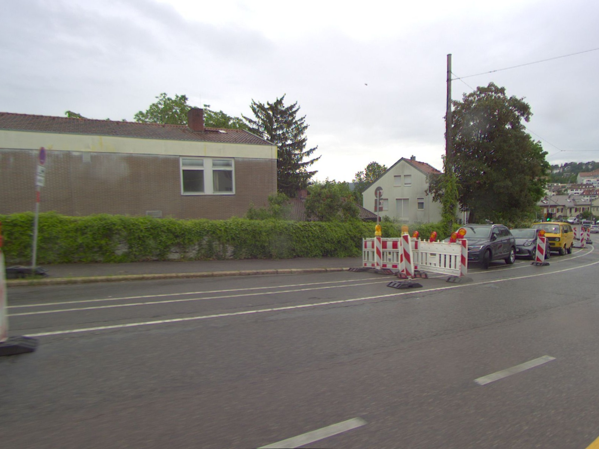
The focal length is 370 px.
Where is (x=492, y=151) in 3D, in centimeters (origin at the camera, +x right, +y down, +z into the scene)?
(1809, -657, 3483)

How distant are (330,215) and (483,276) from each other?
21.8ft

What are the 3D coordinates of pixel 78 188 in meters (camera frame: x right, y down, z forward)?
(-11.09, -1.72, 18.34)

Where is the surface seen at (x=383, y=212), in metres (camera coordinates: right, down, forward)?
(9.98, -1.37, 43.97)

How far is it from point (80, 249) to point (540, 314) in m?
11.3

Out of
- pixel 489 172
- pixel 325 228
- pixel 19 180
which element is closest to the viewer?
pixel 325 228

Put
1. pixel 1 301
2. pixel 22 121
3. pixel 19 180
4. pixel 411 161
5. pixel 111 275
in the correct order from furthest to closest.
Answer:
pixel 411 161
pixel 22 121
pixel 19 180
pixel 1 301
pixel 111 275

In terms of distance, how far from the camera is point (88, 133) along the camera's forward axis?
60.5 ft

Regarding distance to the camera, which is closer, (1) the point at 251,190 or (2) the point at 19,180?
(2) the point at 19,180

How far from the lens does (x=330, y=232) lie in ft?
49.1

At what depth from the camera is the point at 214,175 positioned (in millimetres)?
22142

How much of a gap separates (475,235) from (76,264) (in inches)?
435

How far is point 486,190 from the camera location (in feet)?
121

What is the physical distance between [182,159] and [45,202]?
693 cm

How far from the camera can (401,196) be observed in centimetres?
4526

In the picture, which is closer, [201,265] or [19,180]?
[201,265]

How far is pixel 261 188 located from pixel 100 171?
903cm

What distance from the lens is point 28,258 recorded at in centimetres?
993

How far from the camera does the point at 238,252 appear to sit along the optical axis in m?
13.1

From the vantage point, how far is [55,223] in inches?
399

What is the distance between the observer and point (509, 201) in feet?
124

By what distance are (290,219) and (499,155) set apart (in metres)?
31.1

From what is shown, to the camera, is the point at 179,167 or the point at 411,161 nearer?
the point at 179,167
